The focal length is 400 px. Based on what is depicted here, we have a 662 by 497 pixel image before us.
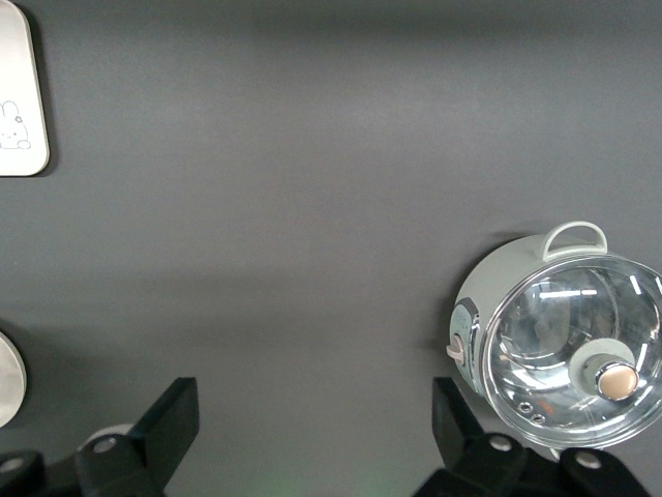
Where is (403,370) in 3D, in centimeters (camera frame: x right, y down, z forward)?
(10.8, 18.4, 61.4)

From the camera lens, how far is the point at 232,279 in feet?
1.924

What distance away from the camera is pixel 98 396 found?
0.629 m

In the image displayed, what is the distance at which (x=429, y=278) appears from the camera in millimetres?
583

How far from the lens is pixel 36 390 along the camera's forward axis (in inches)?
24.75

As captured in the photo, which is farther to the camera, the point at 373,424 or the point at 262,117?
the point at 373,424

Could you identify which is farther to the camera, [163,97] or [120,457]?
[163,97]

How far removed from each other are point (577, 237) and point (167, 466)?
0.598m

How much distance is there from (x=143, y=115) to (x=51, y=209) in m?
0.194

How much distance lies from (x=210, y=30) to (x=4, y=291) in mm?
487

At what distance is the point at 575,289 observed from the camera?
0.526m

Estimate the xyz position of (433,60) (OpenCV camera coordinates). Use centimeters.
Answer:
(13.1, -24.8, 52.1)

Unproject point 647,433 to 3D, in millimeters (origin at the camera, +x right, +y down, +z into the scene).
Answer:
(501, 293, 635)

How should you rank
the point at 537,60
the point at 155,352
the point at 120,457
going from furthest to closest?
the point at 155,352
the point at 537,60
the point at 120,457

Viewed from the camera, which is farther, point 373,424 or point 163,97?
point 373,424

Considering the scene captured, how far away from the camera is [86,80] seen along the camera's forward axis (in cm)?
53.2

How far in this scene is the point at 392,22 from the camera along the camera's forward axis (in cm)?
51.2

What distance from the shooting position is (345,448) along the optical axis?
644 millimetres

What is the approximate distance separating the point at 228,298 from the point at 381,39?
16.34 inches

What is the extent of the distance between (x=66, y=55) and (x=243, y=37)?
0.237 m

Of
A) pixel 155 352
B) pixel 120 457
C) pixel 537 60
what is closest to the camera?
pixel 120 457

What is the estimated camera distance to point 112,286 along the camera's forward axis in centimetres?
59.1

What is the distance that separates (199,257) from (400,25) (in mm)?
417
